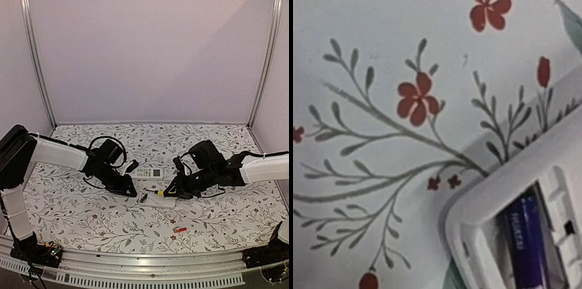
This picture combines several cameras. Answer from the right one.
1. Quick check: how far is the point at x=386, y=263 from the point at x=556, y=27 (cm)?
9.0
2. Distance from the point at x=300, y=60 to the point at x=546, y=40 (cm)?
7.7
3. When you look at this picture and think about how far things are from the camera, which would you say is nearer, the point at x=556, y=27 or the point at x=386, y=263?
point at x=386, y=263
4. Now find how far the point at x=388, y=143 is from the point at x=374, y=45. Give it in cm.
2.4
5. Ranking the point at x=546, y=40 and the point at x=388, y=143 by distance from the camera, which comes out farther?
point at x=546, y=40
